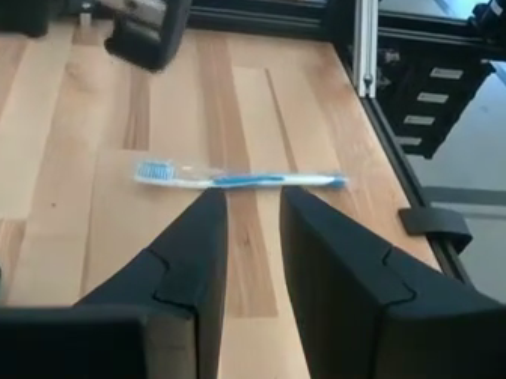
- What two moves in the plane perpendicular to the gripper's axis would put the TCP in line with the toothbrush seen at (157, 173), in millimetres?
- It's 57mm to the left and 125mm down in the gripper's frame.
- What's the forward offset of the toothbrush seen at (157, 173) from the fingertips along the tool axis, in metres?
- Estimated 0.271m.
